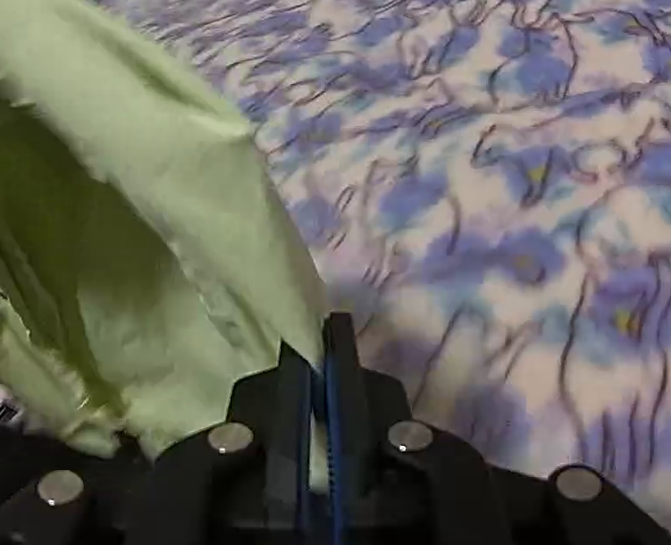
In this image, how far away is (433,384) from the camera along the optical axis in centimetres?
28.2

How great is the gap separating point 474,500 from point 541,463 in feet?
0.626

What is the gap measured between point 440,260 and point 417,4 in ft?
0.944

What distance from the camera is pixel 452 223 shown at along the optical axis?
33.0 cm

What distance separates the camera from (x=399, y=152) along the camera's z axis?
382 mm

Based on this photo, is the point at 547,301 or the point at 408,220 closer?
the point at 547,301

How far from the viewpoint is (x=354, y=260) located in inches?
13.71

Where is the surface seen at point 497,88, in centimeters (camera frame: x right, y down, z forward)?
(12.1, -13.3, 37.5)

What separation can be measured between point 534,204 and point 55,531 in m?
0.302

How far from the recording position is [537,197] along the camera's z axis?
1.022ft

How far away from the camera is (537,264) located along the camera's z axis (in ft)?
0.953

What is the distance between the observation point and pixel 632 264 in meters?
0.263

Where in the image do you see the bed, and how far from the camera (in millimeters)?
(667, 125), 290 millimeters

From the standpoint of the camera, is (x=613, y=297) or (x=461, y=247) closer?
(x=613, y=297)

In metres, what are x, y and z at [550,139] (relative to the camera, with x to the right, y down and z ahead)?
(0.141, -0.082, 0.329)

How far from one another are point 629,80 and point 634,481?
10.16 inches

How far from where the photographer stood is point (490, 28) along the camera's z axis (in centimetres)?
41.2

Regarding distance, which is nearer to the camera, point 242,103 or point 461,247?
point 461,247
